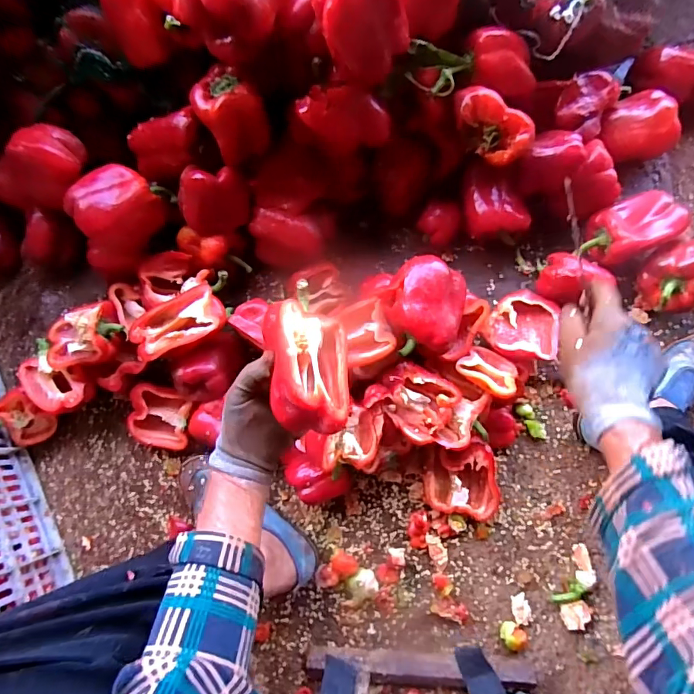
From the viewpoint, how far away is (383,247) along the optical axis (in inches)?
28.18

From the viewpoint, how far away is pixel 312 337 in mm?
440

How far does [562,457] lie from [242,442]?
46.9 centimetres

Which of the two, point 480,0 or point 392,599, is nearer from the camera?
point 480,0

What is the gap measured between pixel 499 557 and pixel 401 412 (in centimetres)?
25.9

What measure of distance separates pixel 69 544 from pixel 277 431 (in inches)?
18.11

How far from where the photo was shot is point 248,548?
0.405 meters

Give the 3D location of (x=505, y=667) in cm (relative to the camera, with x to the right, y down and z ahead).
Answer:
(21.0, 42.4, 61.9)

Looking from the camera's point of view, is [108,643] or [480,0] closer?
[108,643]

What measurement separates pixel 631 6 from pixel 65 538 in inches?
41.55

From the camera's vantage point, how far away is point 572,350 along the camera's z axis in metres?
0.449

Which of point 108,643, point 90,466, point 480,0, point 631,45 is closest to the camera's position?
point 108,643

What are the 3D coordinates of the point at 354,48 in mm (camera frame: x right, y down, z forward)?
(9, -324, 508)

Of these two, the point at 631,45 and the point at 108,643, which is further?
the point at 631,45

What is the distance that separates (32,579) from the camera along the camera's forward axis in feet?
2.037

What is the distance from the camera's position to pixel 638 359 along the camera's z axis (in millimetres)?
426

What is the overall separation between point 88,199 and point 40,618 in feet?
1.510

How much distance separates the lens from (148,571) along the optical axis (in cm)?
48.5

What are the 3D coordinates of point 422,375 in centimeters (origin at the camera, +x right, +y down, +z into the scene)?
(9.6, 3.6, 59.3)

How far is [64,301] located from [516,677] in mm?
842

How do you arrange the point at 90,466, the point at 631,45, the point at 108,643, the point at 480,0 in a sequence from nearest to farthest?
the point at 108,643
the point at 480,0
the point at 631,45
the point at 90,466

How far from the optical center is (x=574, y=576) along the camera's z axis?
634 millimetres

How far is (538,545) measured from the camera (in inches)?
25.65
